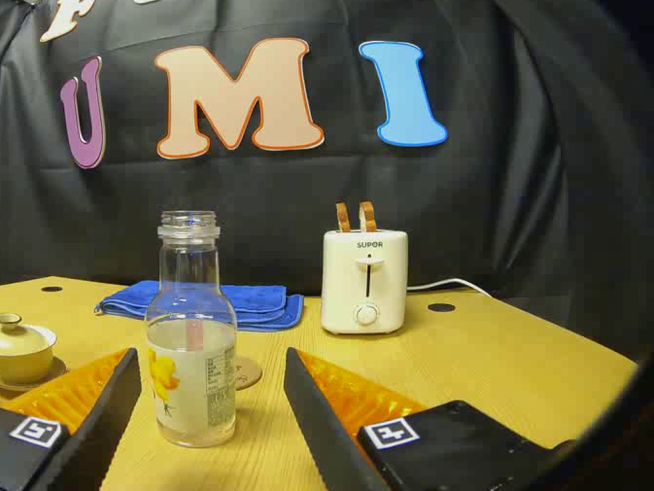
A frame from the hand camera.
**Question:** Find a coaster and give the pixel.
**Answer:** (248,371)

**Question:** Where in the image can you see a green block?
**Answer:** I can't answer that: there isn't a green block in the photo.

**Question:** Which one's nearer, the bottle or the surface at (365,166)?
**Answer:** The bottle

**Question:** How far back from the lens is the lidded teacup?
**Answer:** Around 16.4 cm

